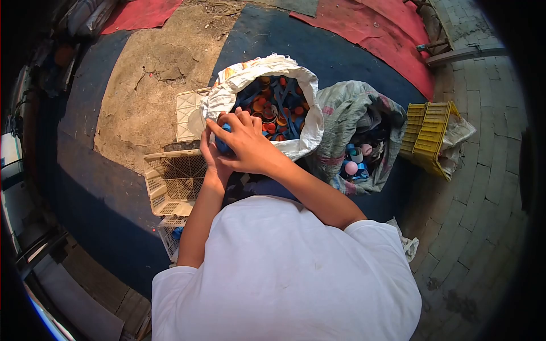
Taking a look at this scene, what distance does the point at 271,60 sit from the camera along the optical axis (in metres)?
0.43

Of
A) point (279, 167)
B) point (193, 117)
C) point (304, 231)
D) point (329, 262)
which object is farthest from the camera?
point (193, 117)

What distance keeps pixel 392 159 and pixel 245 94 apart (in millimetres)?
746

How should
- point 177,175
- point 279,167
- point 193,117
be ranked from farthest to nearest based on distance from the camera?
1. point 177,175
2. point 193,117
3. point 279,167

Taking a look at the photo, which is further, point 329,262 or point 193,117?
point 193,117

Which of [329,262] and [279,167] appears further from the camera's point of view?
[279,167]

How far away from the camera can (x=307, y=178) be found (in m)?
0.34

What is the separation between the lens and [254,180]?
0.58 meters

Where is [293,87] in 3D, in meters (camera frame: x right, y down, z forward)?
(0.087, -0.274, 0.519)

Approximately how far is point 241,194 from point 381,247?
38.5cm

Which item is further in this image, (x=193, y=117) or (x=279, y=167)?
(x=193, y=117)

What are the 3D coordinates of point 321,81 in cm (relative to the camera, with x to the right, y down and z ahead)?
(46.5, -77.8, 131.0)

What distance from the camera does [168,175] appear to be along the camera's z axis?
0.97m

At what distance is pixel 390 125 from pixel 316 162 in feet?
1.52

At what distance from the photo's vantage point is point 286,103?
1.853 feet

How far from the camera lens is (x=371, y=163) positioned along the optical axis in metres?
0.82

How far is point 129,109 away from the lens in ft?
4.00

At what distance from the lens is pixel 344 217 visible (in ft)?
1.10

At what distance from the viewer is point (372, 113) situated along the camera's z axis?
25.51 inches

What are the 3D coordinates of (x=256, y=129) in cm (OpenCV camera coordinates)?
(-2.3, -8.7, 35.6)

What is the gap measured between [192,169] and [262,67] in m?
0.74

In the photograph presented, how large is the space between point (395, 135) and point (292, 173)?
0.71 metres

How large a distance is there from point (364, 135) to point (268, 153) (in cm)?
67.6
